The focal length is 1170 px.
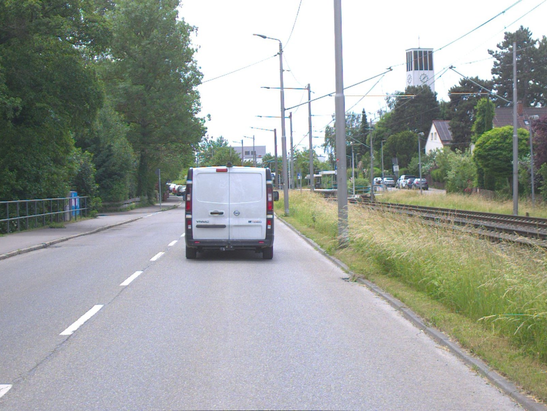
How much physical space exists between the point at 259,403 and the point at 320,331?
4.20 m

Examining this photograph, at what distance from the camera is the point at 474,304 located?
13534mm

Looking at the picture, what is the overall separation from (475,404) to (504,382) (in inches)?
33.5

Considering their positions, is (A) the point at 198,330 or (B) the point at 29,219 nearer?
(A) the point at 198,330

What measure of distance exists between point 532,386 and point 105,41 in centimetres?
4104

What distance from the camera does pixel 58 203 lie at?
52714 mm

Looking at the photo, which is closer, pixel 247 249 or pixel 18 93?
pixel 247 249

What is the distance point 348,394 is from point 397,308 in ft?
21.0

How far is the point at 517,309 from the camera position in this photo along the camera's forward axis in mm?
11292

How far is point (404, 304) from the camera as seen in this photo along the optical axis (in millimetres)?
15211

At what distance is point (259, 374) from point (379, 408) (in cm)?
163

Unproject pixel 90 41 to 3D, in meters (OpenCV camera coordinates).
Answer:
(-7.50, -6.67, 47.88)

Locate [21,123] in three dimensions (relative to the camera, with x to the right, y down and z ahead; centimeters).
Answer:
(-930, -301, 4298)

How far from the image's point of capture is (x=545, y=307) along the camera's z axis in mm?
10252

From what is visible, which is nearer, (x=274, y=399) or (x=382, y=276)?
(x=274, y=399)

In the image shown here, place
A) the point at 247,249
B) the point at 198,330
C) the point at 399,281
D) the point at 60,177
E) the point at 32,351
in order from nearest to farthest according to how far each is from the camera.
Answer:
the point at 32,351, the point at 198,330, the point at 399,281, the point at 247,249, the point at 60,177

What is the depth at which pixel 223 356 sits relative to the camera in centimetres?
1072

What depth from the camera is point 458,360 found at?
34.9 ft

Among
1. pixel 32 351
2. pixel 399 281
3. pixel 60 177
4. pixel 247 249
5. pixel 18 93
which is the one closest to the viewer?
pixel 32 351

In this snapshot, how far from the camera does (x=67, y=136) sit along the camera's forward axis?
53578 millimetres

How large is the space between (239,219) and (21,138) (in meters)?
26.0

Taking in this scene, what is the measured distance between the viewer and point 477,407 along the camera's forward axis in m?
8.27

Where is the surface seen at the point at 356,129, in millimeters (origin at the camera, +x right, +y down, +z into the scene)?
(1849, -1663, 26083)
